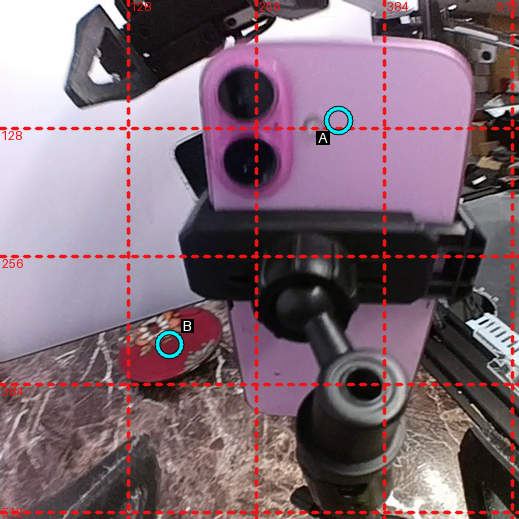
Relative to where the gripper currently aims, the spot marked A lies one centimetre right and eight centimetres up.
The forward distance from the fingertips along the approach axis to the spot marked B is thirty-four centimetres.
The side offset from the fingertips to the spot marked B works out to nineteen centimetres left.
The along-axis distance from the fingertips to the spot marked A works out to three centimetres.
